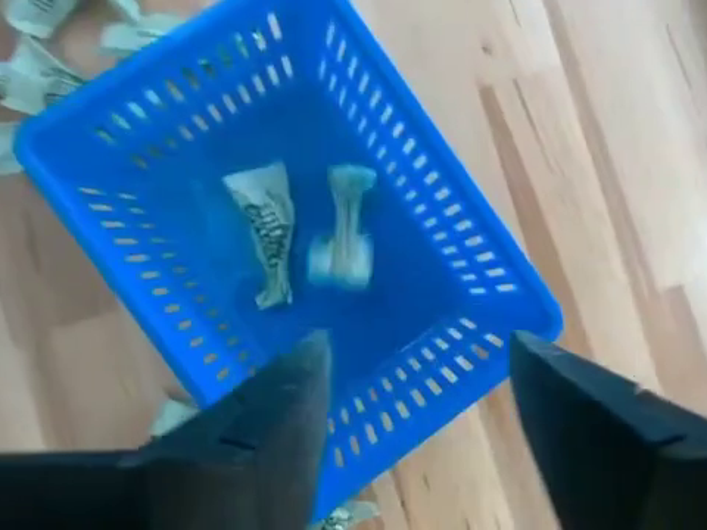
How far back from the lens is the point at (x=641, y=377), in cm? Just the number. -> 21.8
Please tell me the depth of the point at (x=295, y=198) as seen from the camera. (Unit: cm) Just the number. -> 20.7
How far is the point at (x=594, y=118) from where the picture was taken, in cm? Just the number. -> 22.0
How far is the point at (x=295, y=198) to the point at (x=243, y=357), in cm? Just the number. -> 7.0
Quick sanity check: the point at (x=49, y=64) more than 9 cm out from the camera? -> yes
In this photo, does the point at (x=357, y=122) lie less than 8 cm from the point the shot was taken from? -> no
